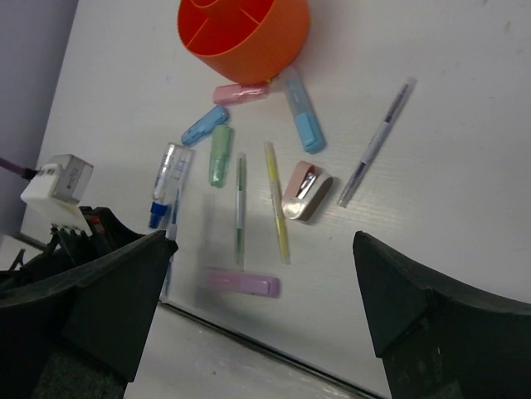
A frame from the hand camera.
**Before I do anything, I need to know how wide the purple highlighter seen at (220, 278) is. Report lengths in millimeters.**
Around 24 millimeters

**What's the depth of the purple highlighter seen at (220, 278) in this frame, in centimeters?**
Around 41.7 centimeters

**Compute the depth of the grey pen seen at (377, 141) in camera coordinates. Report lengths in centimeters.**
Around 34.2 centimeters

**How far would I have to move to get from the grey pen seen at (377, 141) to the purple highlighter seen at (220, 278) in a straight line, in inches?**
Around 9.9 inches

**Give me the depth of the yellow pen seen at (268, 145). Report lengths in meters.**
Around 0.411 meters

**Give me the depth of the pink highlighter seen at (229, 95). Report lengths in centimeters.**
Around 44.6 centimeters

